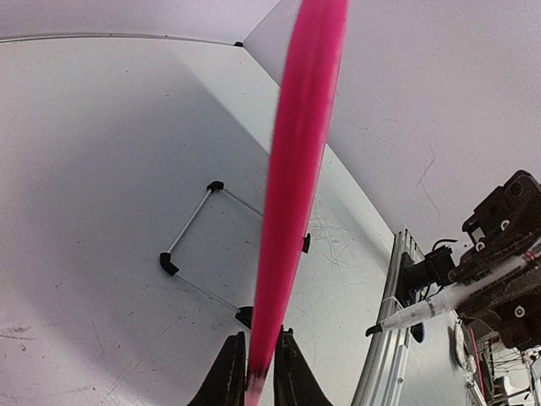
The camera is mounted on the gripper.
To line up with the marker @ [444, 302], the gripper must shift right.
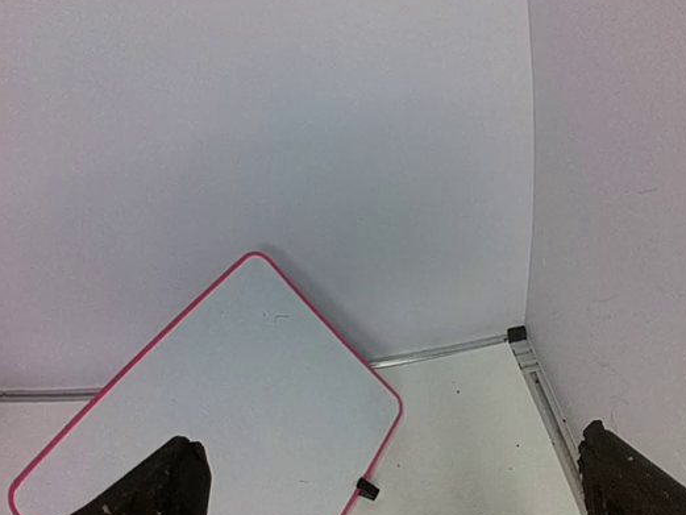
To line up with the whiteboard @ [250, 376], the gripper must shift left.
